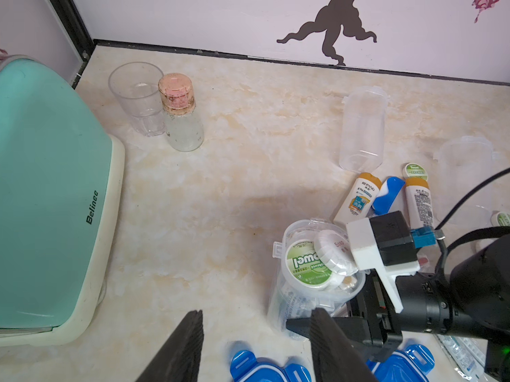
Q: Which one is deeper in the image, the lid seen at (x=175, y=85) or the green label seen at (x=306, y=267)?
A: the lid
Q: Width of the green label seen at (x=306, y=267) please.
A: about 1.1 inches
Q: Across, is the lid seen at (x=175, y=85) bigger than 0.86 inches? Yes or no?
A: yes
